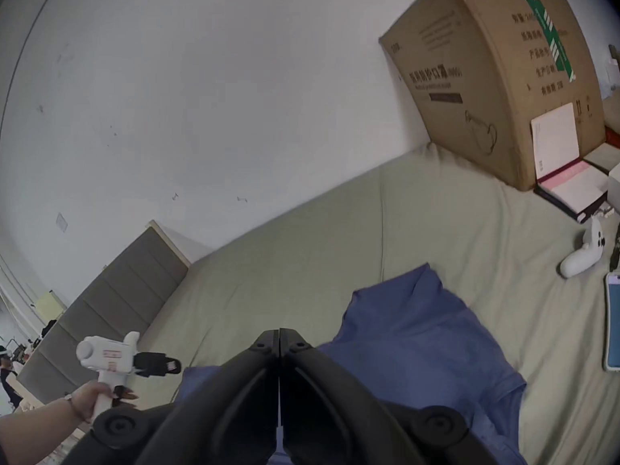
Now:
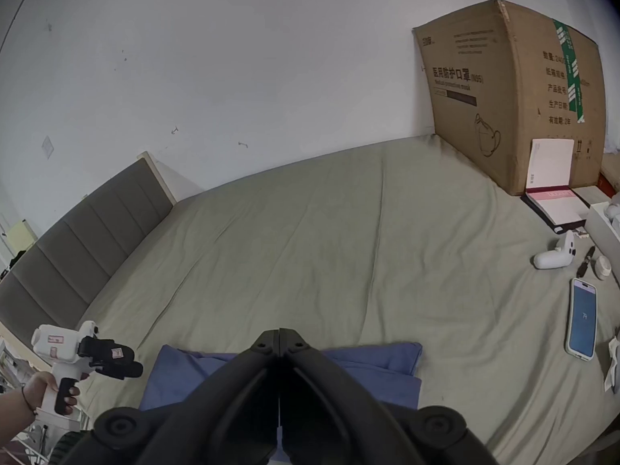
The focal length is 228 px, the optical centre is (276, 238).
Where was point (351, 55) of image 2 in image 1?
[326, 84]
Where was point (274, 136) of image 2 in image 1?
[270, 185]
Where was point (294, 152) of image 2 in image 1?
[293, 196]
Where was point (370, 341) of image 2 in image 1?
hidden
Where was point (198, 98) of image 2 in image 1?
[190, 161]
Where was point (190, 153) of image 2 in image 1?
[194, 215]
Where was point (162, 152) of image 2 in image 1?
[167, 218]
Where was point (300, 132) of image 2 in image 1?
[295, 175]
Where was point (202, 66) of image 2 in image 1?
[186, 130]
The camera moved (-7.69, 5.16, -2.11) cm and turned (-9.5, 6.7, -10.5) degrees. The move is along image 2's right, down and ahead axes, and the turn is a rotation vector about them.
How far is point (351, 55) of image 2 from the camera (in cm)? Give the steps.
Match in image 1: (326, 84)
Lens distortion: too large to triangulate
Depth ≈ 72.2 cm
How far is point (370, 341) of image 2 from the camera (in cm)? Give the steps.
Match in image 1: hidden, so can't triangulate
Depth ≈ 29.9 cm
